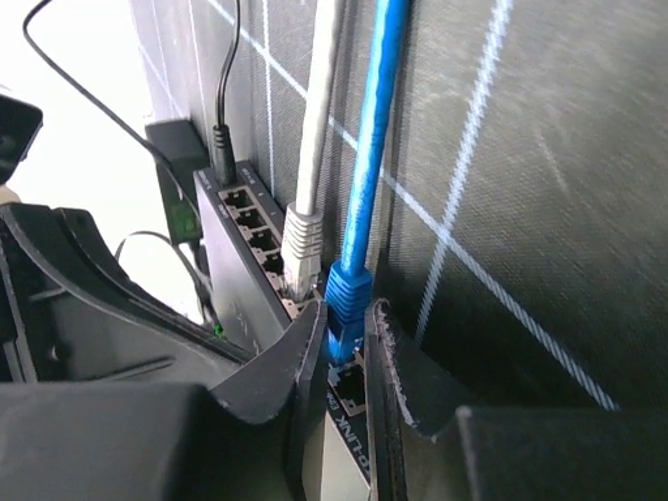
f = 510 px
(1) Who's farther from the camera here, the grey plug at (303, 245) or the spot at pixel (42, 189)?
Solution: The spot at pixel (42, 189).
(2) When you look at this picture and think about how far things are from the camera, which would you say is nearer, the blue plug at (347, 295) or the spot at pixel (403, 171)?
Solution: The spot at pixel (403, 171).
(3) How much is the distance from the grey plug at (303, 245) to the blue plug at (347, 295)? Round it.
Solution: Approx. 3 cm.
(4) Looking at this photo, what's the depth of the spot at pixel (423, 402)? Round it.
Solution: Approx. 8 cm.
